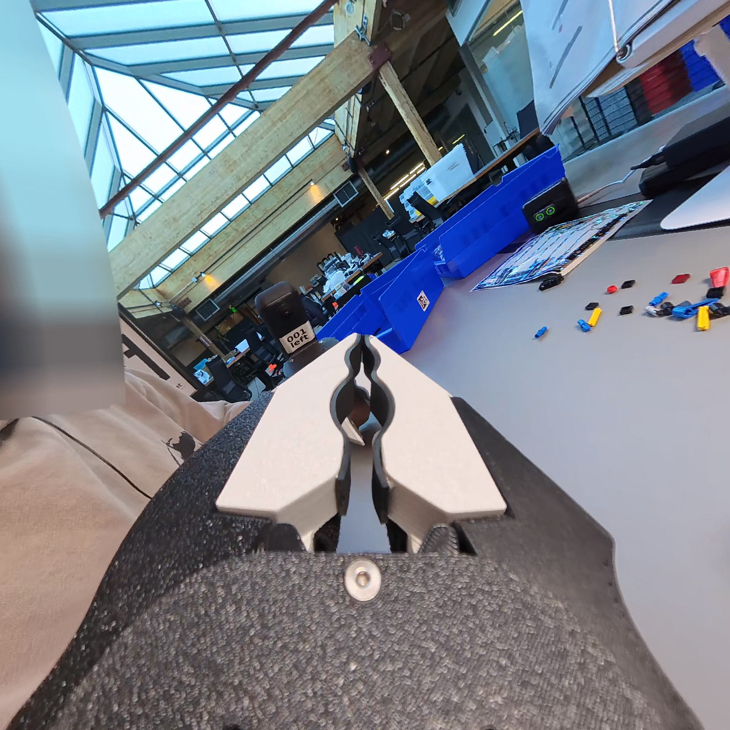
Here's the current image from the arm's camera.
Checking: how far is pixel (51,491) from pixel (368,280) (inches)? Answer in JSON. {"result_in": 107.0}
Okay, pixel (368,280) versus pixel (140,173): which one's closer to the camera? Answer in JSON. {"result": "pixel (368,280)"}
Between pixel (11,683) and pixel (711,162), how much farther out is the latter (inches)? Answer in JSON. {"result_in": 7.3}
